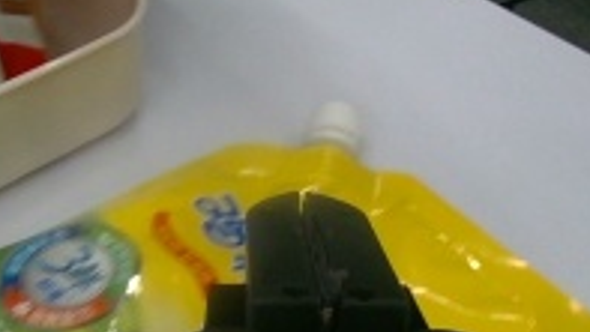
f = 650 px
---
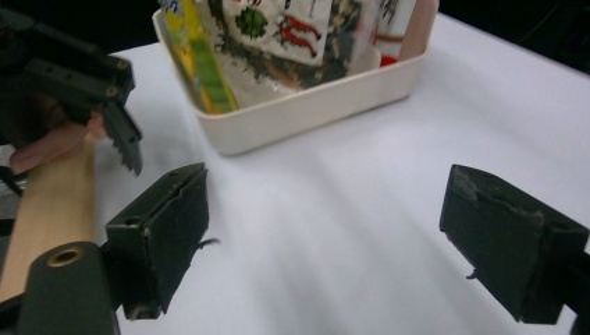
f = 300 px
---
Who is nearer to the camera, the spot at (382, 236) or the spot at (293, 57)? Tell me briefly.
the spot at (382, 236)
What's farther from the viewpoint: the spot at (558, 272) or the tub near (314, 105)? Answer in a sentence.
The tub near (314, 105) is farther.
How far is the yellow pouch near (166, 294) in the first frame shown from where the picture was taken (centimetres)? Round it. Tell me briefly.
18 centimetres, roughly.
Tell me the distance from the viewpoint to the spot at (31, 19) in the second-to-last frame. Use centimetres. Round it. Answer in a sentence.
It's roughly 19 centimetres from the lens.
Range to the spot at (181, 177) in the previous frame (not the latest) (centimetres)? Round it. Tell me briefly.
About 22 centimetres.
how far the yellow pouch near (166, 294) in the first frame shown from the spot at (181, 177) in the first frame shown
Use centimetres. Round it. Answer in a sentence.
I get 5 centimetres.
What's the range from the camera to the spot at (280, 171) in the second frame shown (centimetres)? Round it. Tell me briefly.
Close to 26 centimetres.
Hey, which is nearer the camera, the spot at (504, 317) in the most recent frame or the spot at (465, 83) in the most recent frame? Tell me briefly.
the spot at (504, 317) in the most recent frame
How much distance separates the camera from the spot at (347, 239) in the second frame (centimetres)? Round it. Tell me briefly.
Estimated at 21 centimetres.
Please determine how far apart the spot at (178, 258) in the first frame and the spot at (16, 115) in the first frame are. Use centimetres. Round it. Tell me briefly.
About 7 centimetres, straight-line.
